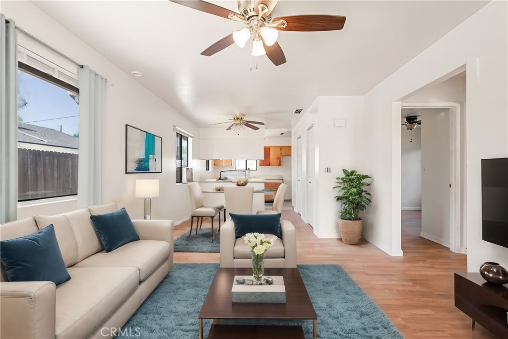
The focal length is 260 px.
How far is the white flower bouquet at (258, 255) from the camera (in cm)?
198.2
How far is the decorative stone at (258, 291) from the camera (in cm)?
179.3
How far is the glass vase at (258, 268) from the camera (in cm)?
198.0
